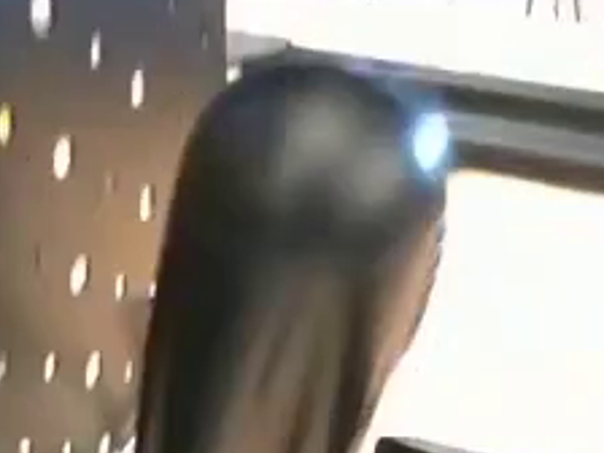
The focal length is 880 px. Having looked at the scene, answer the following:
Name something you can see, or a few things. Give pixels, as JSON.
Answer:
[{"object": "dark-handled screwdriver", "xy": [276, 373]}]

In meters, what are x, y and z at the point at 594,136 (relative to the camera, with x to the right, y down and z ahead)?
(0.144, -0.044, 0.489)

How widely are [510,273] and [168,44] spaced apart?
0.288 m

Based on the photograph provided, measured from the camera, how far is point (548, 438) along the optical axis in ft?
1.123

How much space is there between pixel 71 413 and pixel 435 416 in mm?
216

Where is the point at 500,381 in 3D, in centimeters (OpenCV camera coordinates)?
(7.6, 6.2, 36.3)

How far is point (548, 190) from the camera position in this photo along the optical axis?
1.543ft

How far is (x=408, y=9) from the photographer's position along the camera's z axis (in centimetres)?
61.2

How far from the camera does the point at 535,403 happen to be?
35.6 cm

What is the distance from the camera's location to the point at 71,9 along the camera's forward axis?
12.3cm

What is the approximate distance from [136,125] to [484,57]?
0.432 m

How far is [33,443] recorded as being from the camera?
5.58 inches

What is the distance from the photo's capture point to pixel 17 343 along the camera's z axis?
0.424 feet

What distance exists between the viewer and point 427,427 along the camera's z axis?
340 mm
